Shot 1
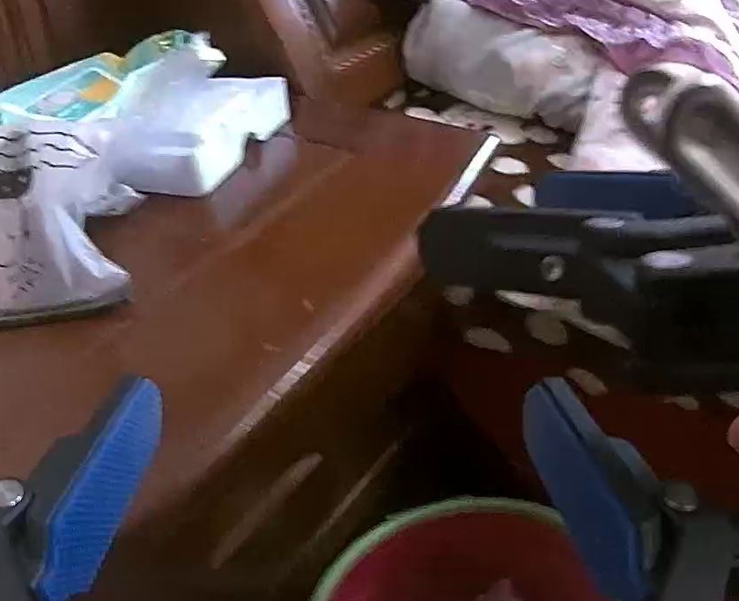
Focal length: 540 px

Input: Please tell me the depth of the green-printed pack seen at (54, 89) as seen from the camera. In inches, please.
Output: 13.7
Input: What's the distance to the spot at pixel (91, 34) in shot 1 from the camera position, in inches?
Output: 16.3
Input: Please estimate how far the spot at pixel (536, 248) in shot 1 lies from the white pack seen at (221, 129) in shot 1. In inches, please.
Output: 9.6
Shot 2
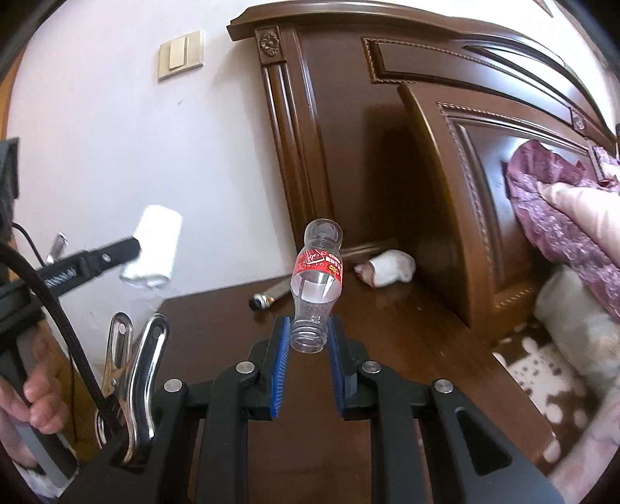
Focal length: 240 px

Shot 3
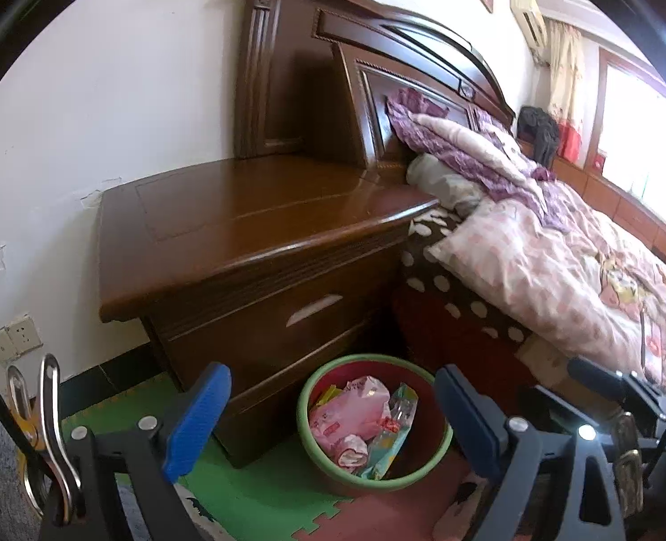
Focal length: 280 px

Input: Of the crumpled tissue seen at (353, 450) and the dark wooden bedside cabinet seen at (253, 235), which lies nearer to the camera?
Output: dark wooden bedside cabinet
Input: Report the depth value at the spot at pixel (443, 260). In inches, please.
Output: 14.6
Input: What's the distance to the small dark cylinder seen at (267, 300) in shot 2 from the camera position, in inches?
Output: 12.8
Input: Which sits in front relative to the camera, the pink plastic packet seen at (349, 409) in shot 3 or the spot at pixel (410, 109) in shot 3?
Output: pink plastic packet seen at (349, 409) in shot 3
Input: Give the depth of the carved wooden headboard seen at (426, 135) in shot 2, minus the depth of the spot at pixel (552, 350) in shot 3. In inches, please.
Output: -3.6
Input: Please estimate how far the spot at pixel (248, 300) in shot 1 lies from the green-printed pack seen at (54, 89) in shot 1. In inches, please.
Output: 11.1
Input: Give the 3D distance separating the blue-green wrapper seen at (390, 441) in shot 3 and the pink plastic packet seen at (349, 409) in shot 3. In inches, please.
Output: 3.4
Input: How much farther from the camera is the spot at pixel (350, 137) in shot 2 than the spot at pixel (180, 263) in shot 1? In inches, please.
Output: 2.8
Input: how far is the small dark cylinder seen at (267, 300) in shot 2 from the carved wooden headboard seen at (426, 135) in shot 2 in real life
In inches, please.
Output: 11.7
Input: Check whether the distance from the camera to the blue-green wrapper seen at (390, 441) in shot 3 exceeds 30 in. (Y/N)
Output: N.
